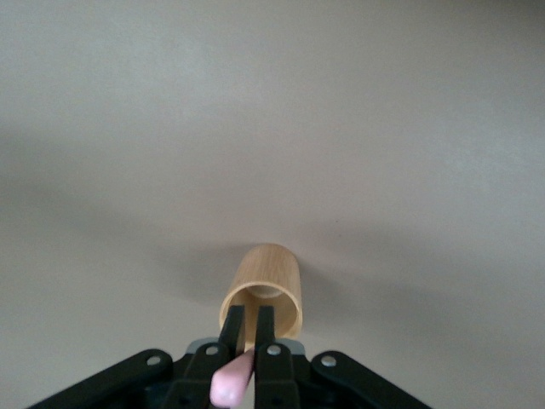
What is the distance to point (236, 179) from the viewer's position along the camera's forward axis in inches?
16.80

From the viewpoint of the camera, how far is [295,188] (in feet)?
1.393

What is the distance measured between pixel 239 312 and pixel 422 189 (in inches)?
13.40

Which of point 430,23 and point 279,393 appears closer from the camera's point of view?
point 279,393

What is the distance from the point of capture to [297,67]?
396 mm

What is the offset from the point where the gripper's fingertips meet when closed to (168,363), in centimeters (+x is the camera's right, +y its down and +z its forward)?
(-2.5, -0.7, -5.5)

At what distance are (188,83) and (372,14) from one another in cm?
23.4

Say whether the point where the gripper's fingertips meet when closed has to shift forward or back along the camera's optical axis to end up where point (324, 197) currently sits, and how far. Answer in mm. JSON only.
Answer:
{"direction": "forward", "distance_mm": 261}

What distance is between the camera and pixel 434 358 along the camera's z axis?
459mm

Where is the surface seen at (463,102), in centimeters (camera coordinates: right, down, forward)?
(22.8, -12.4, 39.3)

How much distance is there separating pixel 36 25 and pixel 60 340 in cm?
43.2

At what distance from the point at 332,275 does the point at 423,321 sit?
14.2 cm

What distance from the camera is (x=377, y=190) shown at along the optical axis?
1.374 feet

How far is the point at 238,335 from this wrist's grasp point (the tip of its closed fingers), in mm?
35

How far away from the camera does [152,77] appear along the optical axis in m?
0.408

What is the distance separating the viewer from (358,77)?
39.5 centimetres

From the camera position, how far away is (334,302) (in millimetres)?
451

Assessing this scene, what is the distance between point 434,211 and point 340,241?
0.126 m

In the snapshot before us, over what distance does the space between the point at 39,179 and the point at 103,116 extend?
12.8 centimetres

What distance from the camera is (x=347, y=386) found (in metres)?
0.098

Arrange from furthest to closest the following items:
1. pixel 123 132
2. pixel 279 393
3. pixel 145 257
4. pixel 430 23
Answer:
pixel 145 257 > pixel 123 132 > pixel 430 23 > pixel 279 393

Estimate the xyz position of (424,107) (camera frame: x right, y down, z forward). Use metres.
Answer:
(0.182, -0.119, 0.397)

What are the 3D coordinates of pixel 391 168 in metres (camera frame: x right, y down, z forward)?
(0.146, -0.047, 0.413)

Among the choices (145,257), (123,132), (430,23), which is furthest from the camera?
(145,257)

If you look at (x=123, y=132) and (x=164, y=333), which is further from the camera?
(x=164, y=333)

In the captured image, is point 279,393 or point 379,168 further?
point 379,168

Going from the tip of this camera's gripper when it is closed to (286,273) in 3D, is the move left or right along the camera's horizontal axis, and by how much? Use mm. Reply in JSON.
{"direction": "right", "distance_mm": 23}
